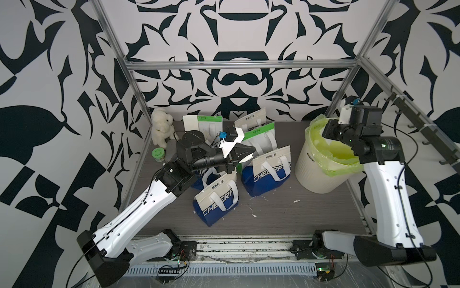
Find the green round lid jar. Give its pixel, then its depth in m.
(158, 154), 1.008 m
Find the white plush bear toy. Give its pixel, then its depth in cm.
(163, 128), 97.5 cm
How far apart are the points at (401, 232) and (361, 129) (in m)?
0.239
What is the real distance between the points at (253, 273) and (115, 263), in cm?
52.0
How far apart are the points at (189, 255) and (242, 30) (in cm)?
101.0
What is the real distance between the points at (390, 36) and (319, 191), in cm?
75.9
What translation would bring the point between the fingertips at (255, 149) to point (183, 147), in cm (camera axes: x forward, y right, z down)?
-12.9, -19.1, -1.1
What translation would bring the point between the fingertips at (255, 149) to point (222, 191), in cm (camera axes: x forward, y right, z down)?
13.3, -11.0, 16.6
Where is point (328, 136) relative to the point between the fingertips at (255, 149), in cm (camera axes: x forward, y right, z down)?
3.8, 24.8, -4.1
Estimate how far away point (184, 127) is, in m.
0.935
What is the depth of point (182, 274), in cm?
69.3
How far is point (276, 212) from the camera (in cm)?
86.1
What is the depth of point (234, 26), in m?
0.834
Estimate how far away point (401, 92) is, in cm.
71.9
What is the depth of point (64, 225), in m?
0.601
